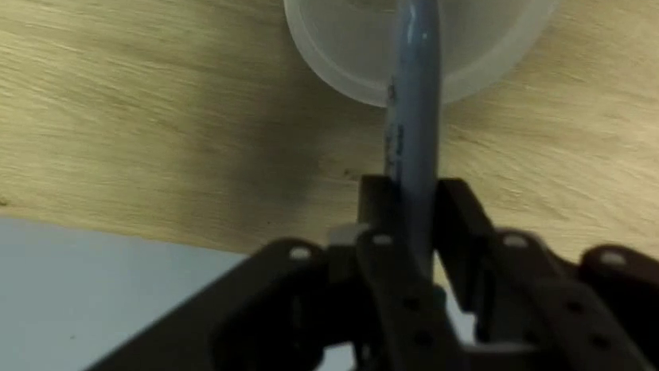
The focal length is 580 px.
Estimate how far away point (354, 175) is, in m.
0.403
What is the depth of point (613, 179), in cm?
41.6
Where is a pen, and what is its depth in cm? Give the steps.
Location: (416, 75)
Edge pixels: (386, 132), (439, 134)
Size in pixels = sqrt((439 - 386)^2 + (134 - 132)^2) = 53 px
Physical size: about 1.5 cm
Distance from the camera = focal length * physical size / size in pixels = 580 * 1.5 / 53 = 16.4 cm
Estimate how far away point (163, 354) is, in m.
0.091
